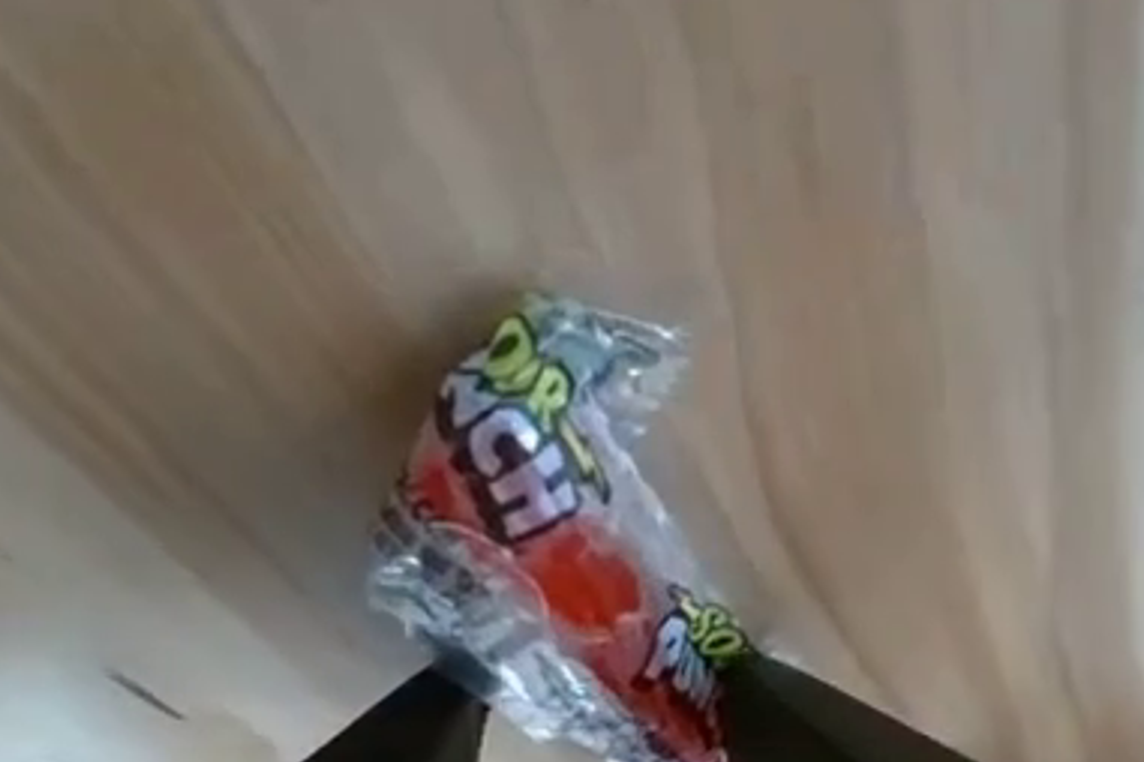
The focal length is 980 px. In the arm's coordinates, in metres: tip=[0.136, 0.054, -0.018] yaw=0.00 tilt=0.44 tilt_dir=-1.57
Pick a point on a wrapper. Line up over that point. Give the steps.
Wrapper: pixel (638, 727)
Going straight down, the gripper lands at: (615, 686)
Offset right in the picture: about 0.001 m
Offset up in the picture: about 0.007 m (measured parallel to the ground, though from here the point appears below the landing spot)
Picture right, in the arm's axes = (cos(yaw), sin(yaw)) = (cos(0.00), sin(0.00)) = (1.000, 0.000)
Picture up, in the arm's axes = (-sin(yaw), cos(yaw)) = (0.000, 1.000)
Move = offset right * picture right + offset up * picture up = 0.001 * (1.000, 0.000) + 0.007 * (0.000, 1.000) = (0.001, 0.007) m
Target = tip + move = (0.136, 0.054) + (0.001, 0.007) = (0.137, 0.061) m
Distance to move = sqrt(0.001^2 + 0.007^2) = 0.007 m
Lined up before moving (within 0.02 m)? 0.007 < 0.02, so yes
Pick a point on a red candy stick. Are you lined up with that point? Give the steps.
Red candy stick: pixel (562, 565)
Going straight down, the gripper lands at: (615, 686)
Offset right in the picture: about -0.007 m
Offset up in the picture: about 0.031 m
Picture right, in the arm's axes = (cos(yaw), sin(yaw)) = (cos(0.00), sin(0.00)) = (1.000, 0.000)
Picture up, in the arm's axes = (-sin(yaw), cos(yaw)) = (0.000, 1.000)
Move = offset right * picture right + offset up * picture up = -0.007 * (1.000, 0.000) + 0.031 * (0.000, 1.000) = (-0.007, 0.031) m
Target = tip + move = (0.136, 0.054) + (-0.007, 0.031) = (0.129, 0.085) m
Distance to move = sqrt((-0.007)^2 + 0.031^2) = 0.032 m
Lined up (within 0.02 m)? 0.032 >= 0.02, so no
